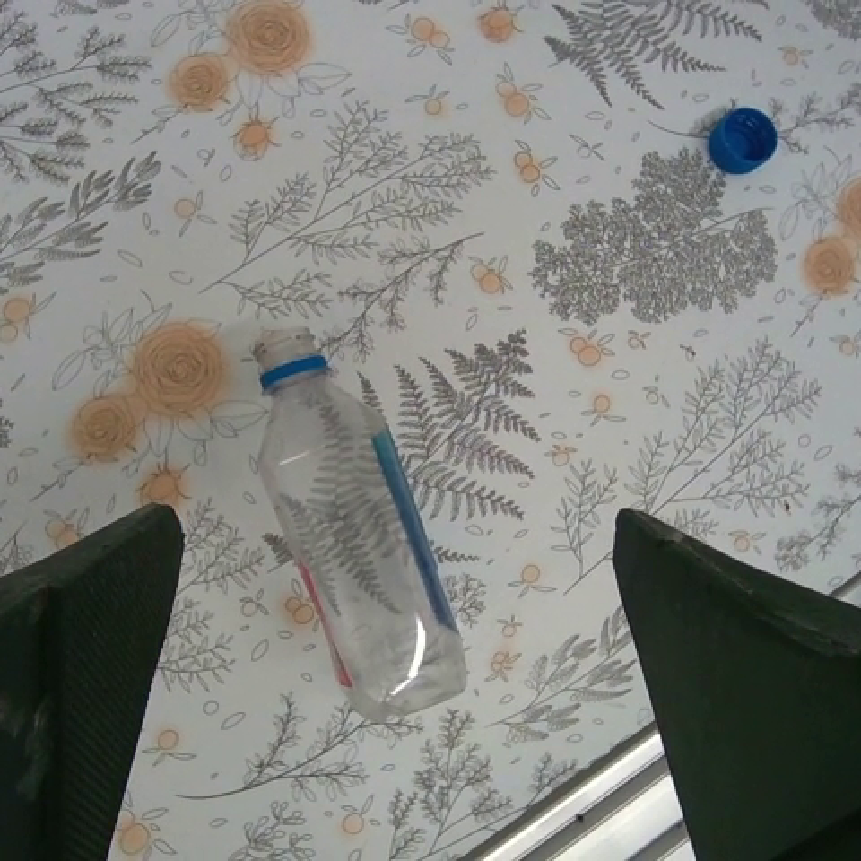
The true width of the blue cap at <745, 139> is 4 cm.
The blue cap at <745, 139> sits 36 cm from the camera.
